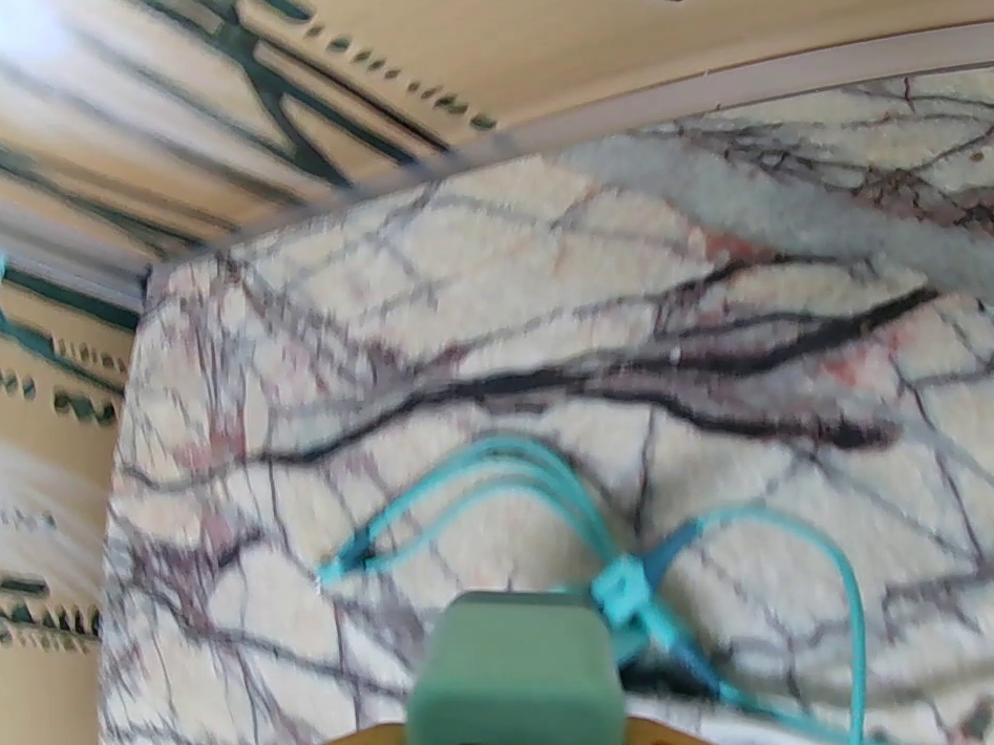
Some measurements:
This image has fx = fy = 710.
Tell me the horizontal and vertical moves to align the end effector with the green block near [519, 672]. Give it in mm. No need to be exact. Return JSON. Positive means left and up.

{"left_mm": 2, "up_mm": 21}

